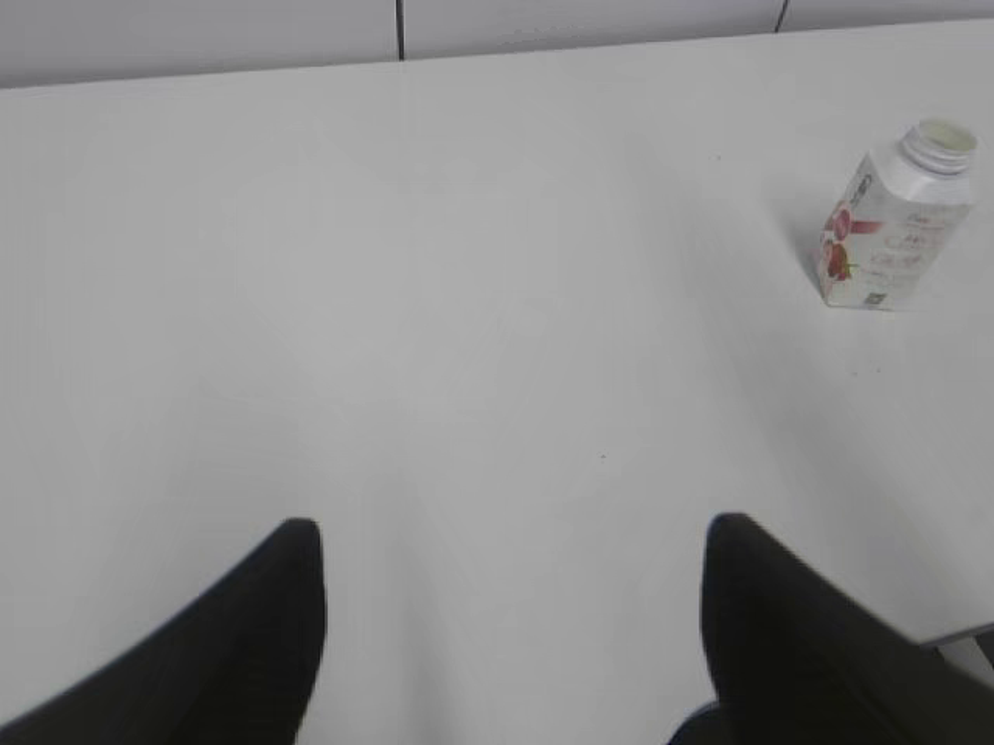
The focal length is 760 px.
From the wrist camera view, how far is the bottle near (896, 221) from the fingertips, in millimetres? roughly 360mm
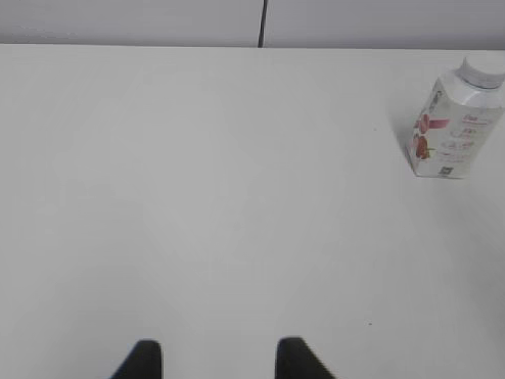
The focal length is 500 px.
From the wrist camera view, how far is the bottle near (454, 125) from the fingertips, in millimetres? roughly 409mm
